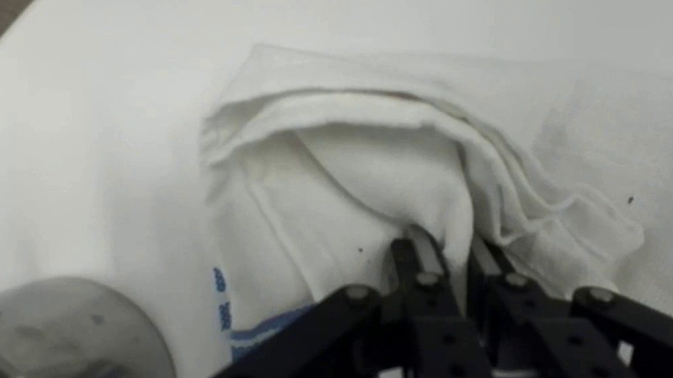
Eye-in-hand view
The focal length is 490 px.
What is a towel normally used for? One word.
Drying
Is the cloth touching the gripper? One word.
Yes
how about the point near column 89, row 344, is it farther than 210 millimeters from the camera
no
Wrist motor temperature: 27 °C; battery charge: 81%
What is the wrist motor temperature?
The wrist motor temperature is 27 °C.
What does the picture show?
A black robot gripper is at a crumpled white cloth with blue markings on a white surface, with a round grey object in the lower left corner.
